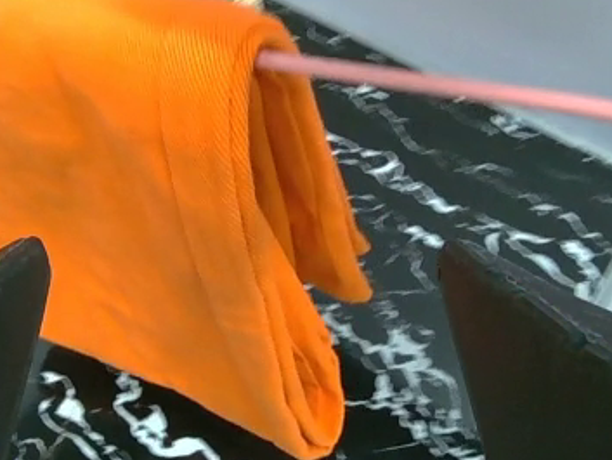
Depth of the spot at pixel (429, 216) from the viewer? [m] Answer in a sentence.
The spot at pixel (429, 216) has a depth from the camera of 0.559 m.
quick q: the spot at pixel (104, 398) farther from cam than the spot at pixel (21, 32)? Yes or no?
yes
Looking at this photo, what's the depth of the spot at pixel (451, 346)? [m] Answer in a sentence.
The distance between the lens and the spot at pixel (451, 346) is 0.505 m.
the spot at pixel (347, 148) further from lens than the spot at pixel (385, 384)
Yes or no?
yes
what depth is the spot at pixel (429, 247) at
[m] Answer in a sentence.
The camera is separated from the spot at pixel (429, 247) by 0.544 m.
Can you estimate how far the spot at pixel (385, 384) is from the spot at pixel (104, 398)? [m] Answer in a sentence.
The direct distance between the spot at pixel (104, 398) and the spot at pixel (385, 384) works out to 0.199 m.
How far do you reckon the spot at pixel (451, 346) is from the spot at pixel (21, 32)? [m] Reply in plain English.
Straight-line distance, the spot at pixel (451, 346) to the spot at pixel (21, 32): 0.393 m.
